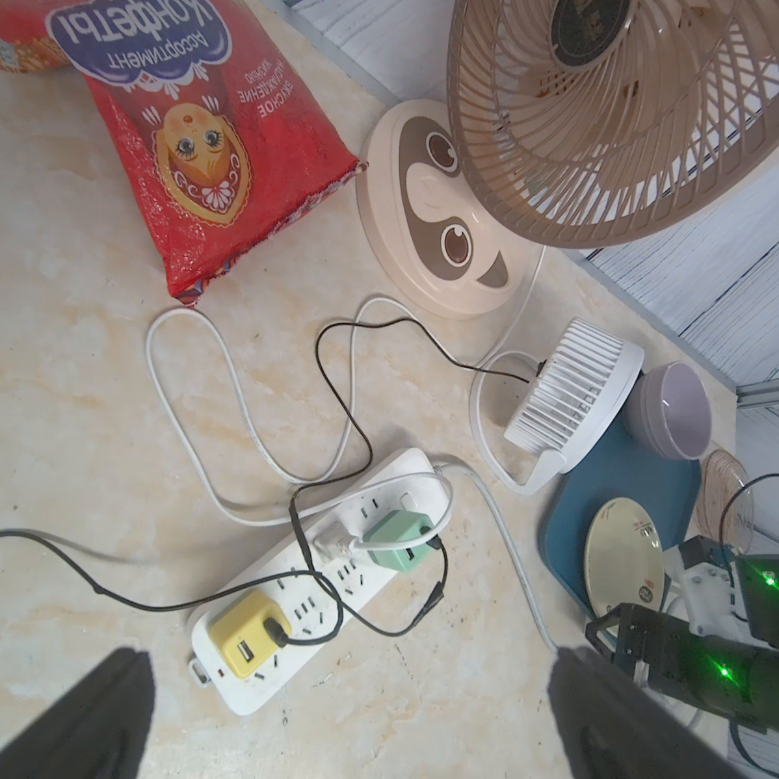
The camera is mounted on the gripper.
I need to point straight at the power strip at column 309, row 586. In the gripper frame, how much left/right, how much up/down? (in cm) 1.6 to the left; 17.6 down
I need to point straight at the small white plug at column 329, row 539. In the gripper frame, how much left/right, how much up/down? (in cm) 0.1 to the left; 15.6 down
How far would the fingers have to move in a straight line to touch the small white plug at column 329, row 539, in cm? 24.7
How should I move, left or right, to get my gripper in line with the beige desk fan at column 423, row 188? right
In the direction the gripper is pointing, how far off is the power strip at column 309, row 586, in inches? 6.7
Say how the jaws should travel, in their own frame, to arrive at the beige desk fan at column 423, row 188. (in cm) 9.2 to the right; 6.6 up; 41.1 forward
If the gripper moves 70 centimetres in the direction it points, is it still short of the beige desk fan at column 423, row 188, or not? no
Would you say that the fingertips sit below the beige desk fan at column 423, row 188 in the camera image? yes
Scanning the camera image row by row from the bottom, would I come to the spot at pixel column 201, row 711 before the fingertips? yes
